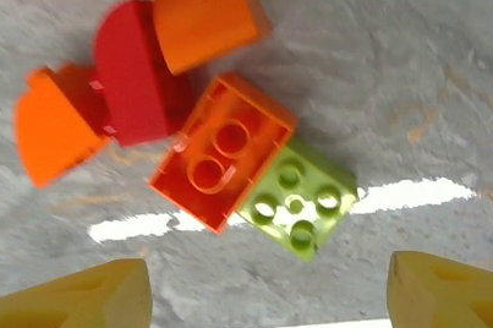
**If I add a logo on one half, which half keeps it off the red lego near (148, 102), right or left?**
right

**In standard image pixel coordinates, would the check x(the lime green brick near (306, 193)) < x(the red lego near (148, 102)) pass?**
no

